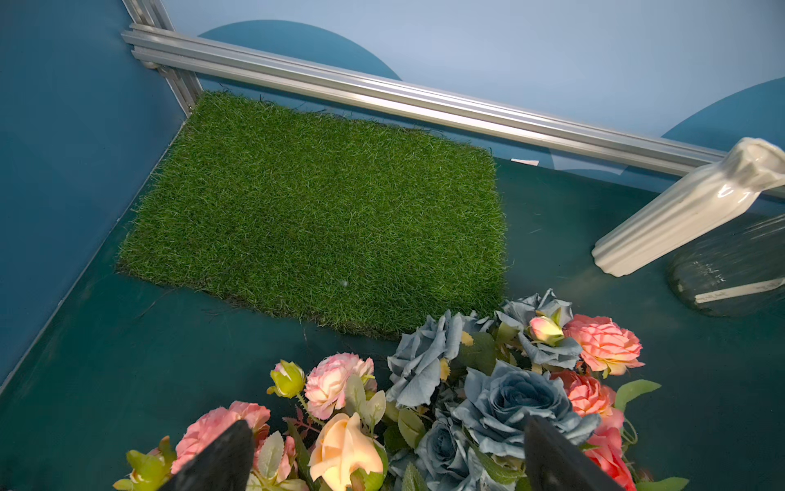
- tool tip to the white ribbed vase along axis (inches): 8
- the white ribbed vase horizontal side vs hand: right
